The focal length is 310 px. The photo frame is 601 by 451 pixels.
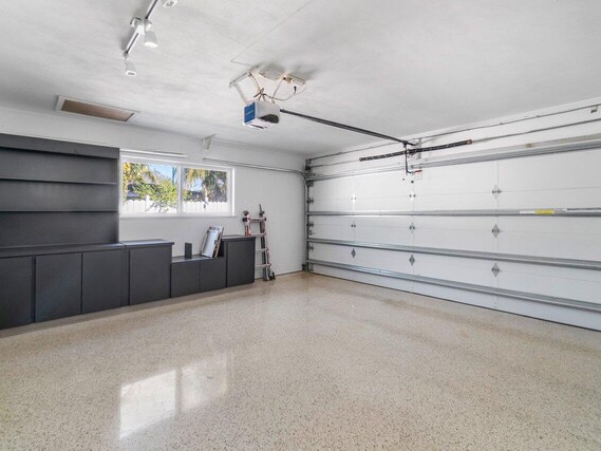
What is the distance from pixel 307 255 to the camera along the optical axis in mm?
7396

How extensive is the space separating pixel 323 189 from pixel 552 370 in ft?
16.6

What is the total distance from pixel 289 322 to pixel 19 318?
3.13 m

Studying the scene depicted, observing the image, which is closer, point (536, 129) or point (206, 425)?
point (206, 425)

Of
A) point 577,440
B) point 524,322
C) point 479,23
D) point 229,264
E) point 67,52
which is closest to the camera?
point 577,440

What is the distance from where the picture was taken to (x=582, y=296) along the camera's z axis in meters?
3.69

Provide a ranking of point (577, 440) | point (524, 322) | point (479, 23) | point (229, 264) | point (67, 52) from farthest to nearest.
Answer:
point (229, 264), point (524, 322), point (67, 52), point (479, 23), point (577, 440)

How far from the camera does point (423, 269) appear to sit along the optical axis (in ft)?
17.1

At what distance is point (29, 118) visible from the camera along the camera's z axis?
4.19 meters

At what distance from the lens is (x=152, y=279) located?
184 inches

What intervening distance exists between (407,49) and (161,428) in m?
3.33

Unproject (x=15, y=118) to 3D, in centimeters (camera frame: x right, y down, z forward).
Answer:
(-373, -140, 411)

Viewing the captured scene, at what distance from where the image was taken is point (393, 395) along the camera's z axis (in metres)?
2.30

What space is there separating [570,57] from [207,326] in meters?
4.56

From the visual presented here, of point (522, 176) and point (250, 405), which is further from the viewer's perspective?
point (522, 176)

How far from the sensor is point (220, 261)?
544 cm

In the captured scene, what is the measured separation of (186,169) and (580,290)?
6.11 meters

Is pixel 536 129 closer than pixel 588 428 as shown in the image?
No

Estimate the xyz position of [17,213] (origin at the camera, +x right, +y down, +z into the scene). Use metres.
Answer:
(-3.72, -0.15, 4.13)

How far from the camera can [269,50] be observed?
8.63ft

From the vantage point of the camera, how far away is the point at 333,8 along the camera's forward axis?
208 cm

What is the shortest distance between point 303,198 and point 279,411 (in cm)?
569

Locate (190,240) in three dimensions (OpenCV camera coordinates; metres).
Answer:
(-1.99, 0.27, 5.66)
